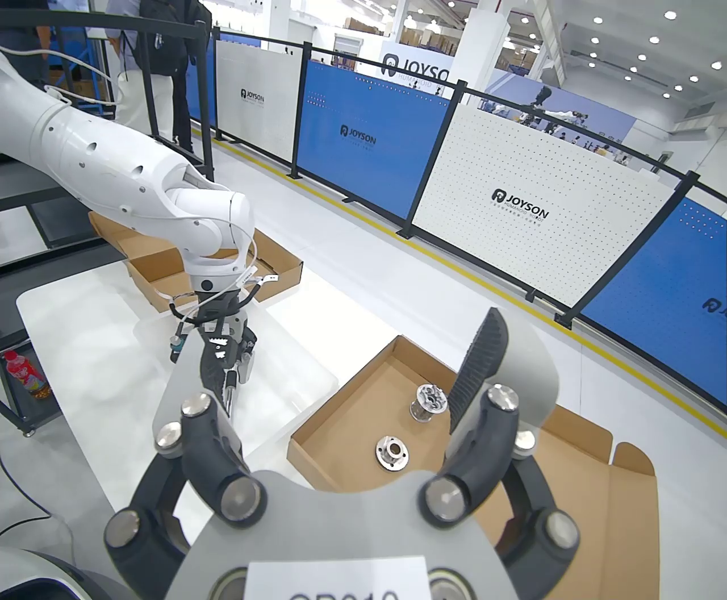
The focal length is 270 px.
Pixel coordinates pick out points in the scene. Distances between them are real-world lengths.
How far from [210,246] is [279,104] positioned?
2.84 m

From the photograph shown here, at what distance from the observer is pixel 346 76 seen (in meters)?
2.04

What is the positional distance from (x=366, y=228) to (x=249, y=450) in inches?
80.46

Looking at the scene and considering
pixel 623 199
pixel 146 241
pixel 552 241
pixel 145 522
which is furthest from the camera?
pixel 552 241

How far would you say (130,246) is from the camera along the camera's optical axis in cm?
62.1

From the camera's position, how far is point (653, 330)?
1531 mm

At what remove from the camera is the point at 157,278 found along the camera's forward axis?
62.9cm

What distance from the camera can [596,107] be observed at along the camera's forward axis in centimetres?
323.8

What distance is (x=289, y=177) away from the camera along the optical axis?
2.78m

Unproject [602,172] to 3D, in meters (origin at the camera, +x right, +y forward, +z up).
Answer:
(1.342, 1.374, 0.710)

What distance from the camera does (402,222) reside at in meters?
2.27

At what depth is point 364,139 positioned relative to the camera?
84.99 inches

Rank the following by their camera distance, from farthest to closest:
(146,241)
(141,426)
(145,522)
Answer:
1. (146,241)
2. (141,426)
3. (145,522)

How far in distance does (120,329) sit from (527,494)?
66.5cm

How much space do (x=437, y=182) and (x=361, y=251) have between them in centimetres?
73.8

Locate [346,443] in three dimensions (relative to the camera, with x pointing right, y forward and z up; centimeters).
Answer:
(-1.3, 45.3, -23.0)

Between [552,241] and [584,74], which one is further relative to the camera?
[584,74]

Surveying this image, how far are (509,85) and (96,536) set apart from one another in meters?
5.45

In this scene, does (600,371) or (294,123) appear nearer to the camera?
(600,371)

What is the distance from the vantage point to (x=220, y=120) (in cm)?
300.7

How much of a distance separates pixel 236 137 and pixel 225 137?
29.6cm

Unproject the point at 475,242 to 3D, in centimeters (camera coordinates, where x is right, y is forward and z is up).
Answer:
(86.2, 195.9, 42.2)

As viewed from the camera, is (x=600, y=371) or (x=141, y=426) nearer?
(x=141, y=426)
